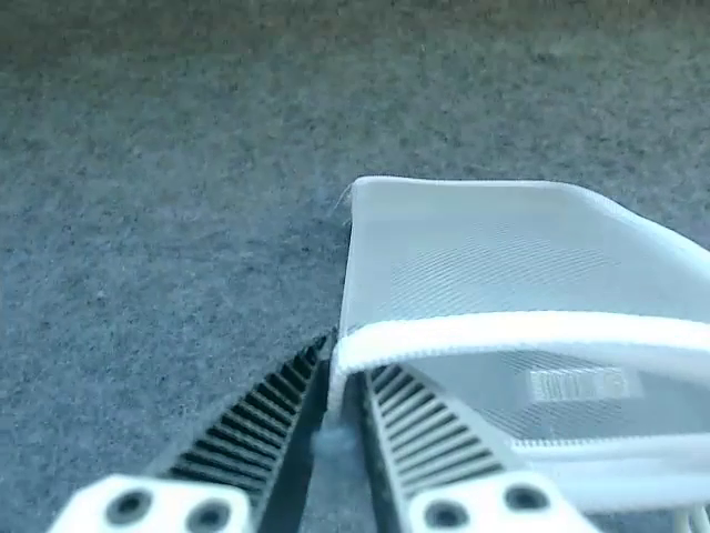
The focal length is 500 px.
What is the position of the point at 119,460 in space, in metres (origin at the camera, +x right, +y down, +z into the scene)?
(-0.118, 0.098, 0.252)

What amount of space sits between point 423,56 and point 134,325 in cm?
26.0

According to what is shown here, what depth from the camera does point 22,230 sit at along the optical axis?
317 millimetres

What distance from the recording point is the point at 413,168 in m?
0.31

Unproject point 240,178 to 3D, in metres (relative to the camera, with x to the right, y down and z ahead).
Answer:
(-0.074, -0.056, 0.322)

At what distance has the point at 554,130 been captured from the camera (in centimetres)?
31.8

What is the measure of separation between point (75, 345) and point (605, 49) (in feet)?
1.26

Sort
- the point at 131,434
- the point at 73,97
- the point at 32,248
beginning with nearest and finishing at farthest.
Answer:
1. the point at 131,434
2. the point at 32,248
3. the point at 73,97

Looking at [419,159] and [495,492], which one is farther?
[419,159]

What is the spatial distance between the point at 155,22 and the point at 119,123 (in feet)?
0.34

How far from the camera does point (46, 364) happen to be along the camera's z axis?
276mm

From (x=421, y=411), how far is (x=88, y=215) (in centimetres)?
29.2

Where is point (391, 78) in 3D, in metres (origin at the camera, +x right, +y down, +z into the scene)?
(0.025, -0.129, 0.348)

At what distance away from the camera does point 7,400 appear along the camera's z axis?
26.9cm

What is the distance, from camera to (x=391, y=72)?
350 millimetres

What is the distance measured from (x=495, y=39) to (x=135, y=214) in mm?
272

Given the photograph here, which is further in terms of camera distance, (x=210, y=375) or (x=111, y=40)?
(x=111, y=40)

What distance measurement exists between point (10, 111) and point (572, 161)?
1.286 ft

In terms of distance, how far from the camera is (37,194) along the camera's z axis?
12.94 inches

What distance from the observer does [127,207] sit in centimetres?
31.9

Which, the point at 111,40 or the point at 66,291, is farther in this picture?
the point at 111,40

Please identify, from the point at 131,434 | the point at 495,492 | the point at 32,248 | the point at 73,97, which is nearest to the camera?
the point at 495,492

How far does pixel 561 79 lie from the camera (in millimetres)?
336
